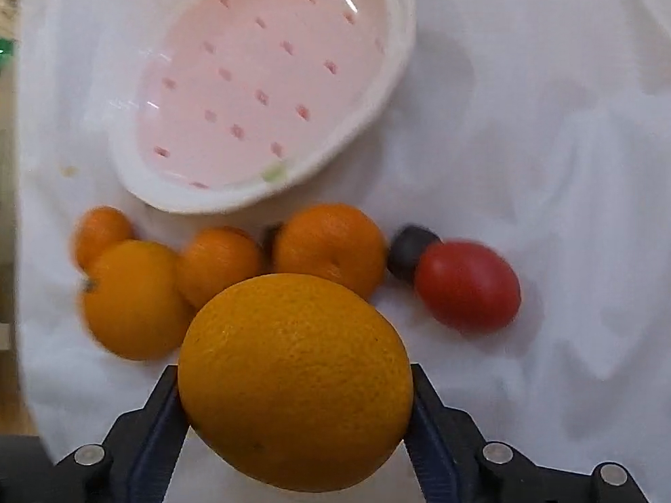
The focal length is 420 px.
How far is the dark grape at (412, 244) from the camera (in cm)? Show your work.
Real span ~ 2.4 cm
Edge pixels: (392, 276), (424, 227)
Apparent span = sqrt((424 - 392)**2 + (276 - 227)**2) = 59 px
Depth = focal length * real span / apparent span = 420 * 2.4 / 59 = 17.1 cm
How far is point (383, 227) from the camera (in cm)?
17.6
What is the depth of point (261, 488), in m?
0.171
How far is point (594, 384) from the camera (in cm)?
11.5
